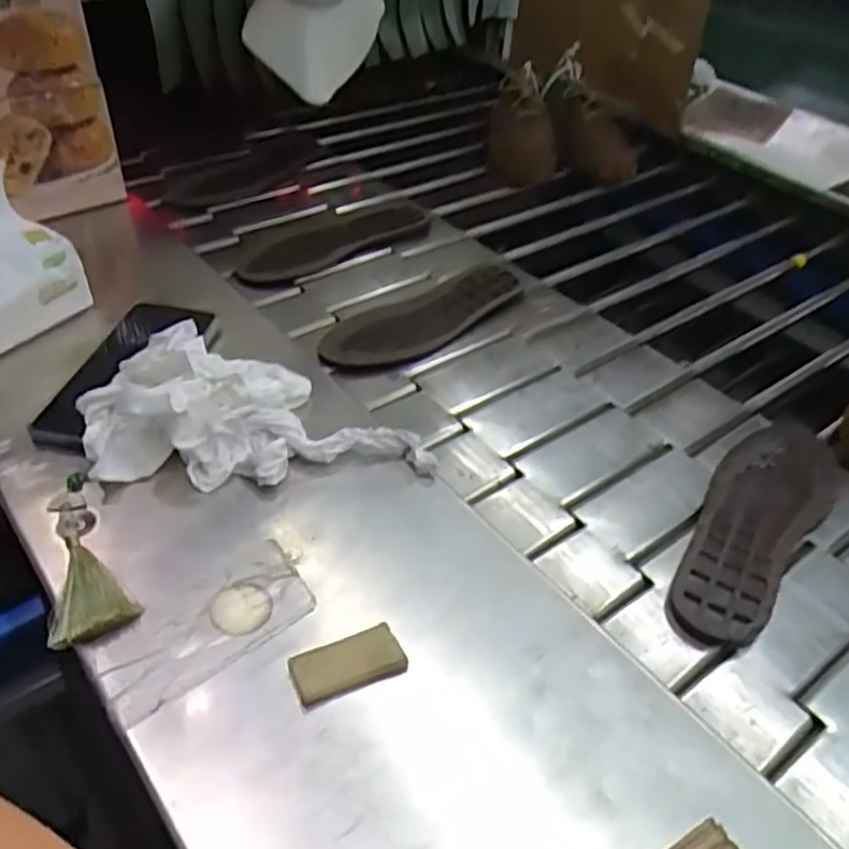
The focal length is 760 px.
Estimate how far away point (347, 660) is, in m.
0.411
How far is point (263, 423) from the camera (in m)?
0.510
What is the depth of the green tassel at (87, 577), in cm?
46.1
